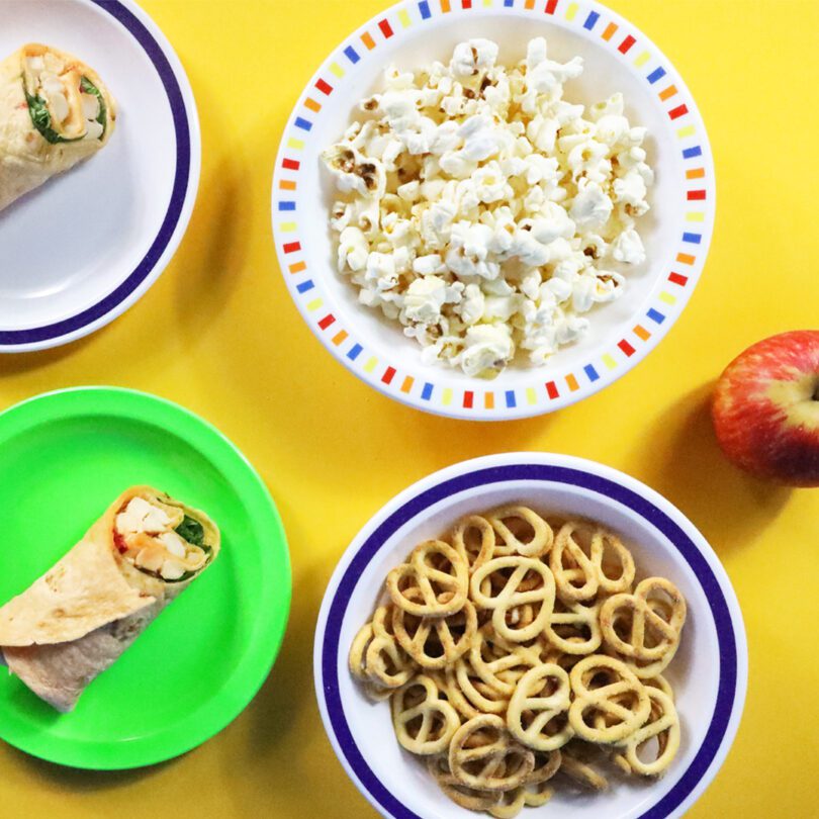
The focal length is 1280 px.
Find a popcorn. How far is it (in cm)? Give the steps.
Location: (488, 205)
Endpoints: (455, 48), (525, 360)
Size in the image = sqrt((525 - 455)^2 + (360 - 48)^2) = 320 px
Real size: about 13.9 cm
Depth = focal length * real size / size in the image = 1280 * 13.9 / 320 = 55.6 cm
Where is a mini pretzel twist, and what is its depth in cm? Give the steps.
Location: (488, 755)
Endpoints: (454, 735), (527, 777)
Size in the image = sqrt((527 - 454)^2 + (777 - 735)^2) = 84 px
Real size: about 3.7 cm
Depth = focal length * real size / size in the image = 1280 * 3.7 / 84 = 56.4 cm
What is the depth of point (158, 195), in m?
0.601
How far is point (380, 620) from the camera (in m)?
0.571
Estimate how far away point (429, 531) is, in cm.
57.6
